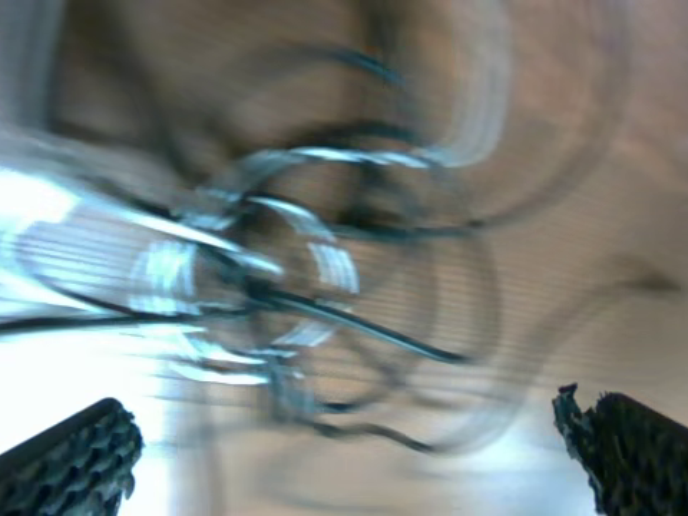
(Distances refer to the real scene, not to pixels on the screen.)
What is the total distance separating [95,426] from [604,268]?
337 millimetres

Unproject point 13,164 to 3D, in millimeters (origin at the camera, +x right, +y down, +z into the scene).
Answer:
(-107, -30, 154)

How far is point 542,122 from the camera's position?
10.00 inches

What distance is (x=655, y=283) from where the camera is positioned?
0.369 metres

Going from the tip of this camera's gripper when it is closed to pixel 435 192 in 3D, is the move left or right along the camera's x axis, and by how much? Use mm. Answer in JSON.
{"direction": "right", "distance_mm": 43}

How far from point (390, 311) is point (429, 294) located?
1.00 inches

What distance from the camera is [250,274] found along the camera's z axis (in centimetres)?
20.4

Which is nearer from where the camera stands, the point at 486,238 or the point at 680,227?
the point at 486,238

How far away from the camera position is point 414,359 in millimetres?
267

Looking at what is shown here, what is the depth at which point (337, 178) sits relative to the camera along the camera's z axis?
0.208 metres

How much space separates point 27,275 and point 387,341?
16.5cm

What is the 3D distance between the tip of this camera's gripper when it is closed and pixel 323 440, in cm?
17.4

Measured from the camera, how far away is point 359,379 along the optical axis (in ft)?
0.829

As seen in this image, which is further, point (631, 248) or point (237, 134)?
point (631, 248)

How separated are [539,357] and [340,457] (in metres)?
0.159

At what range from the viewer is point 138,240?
0.178 m

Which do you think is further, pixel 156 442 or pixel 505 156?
pixel 505 156

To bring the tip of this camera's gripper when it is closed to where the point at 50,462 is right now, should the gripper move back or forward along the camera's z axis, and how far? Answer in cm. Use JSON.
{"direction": "back", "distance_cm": 2.4}

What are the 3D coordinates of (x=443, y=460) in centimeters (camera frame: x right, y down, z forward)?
(6.8, 13.8, 31.2)

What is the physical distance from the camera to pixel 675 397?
461 mm

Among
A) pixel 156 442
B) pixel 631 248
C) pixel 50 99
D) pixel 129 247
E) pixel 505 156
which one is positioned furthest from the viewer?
pixel 631 248

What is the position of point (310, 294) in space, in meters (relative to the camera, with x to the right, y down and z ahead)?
(-0.016, 0.017, 0.221)

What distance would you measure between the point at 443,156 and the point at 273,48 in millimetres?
98

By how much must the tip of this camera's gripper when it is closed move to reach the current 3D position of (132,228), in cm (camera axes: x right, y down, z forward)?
(-8.2, -4.5, 8.1)

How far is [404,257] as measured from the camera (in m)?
0.239

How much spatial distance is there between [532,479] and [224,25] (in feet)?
1.292

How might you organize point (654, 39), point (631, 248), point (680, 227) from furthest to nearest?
point (680, 227)
point (631, 248)
point (654, 39)
